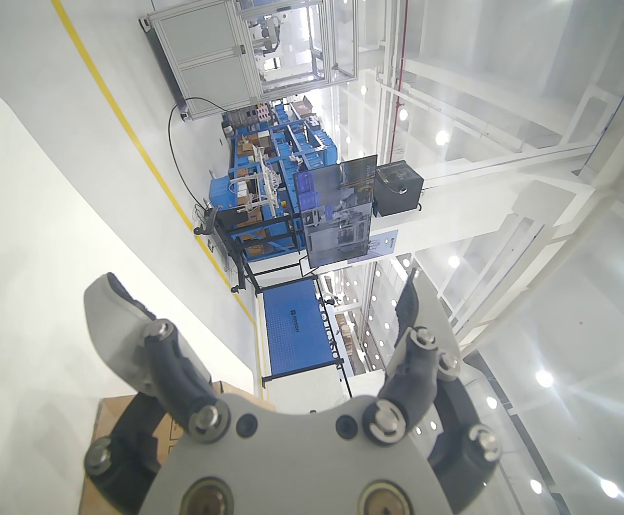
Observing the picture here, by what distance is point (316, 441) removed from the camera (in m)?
0.054

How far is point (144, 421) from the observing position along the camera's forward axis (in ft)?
0.234

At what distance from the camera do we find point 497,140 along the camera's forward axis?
3816 mm

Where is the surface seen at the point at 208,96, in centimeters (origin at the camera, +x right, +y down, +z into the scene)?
(-97.3, -178.4, 245.3)

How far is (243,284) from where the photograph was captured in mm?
2986

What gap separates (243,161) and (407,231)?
3.066m

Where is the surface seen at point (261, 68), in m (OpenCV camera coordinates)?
(-0.417, -2.196, 2.559)

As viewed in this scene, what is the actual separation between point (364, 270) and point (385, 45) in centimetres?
494.0

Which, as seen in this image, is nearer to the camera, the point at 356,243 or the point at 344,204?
the point at 344,204

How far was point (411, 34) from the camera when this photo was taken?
13.969 ft

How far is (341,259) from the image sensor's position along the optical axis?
10.281ft

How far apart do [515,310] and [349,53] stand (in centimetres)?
578.1

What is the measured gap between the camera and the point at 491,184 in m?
3.529

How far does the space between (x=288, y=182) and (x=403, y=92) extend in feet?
12.282

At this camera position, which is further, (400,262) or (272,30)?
(400,262)

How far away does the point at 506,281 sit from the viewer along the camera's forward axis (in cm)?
433.8

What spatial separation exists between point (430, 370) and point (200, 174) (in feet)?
10.064

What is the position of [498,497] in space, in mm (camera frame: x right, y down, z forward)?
(4134, 4856, 4146)

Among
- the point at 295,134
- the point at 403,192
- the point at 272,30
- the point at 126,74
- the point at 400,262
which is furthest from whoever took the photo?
the point at 400,262

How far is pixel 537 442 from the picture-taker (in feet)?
13.953

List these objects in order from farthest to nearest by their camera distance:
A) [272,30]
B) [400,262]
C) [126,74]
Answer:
1. [400,262]
2. [272,30]
3. [126,74]

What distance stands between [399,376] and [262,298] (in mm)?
4063

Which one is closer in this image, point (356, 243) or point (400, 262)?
point (356, 243)
